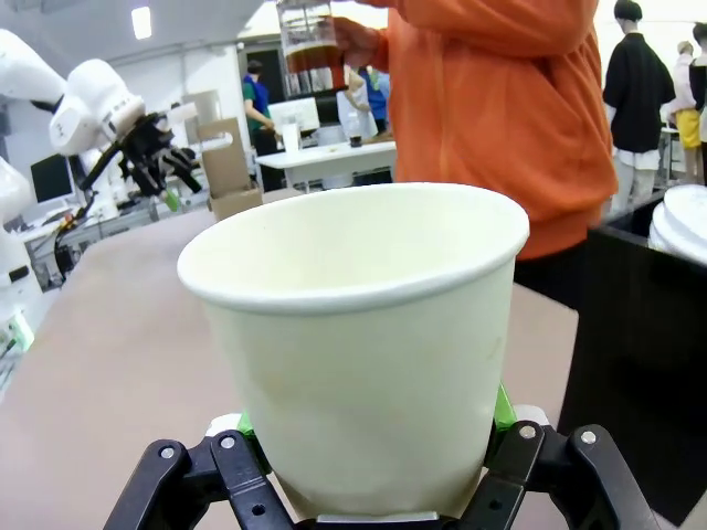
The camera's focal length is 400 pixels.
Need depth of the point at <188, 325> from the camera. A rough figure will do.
0.44 m
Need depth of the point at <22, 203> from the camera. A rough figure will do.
0.71 m
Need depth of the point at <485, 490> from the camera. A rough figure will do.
0.08 m
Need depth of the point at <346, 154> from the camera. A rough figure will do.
1.90 m
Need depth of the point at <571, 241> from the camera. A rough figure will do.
0.48 m
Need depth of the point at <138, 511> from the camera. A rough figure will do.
0.07 m
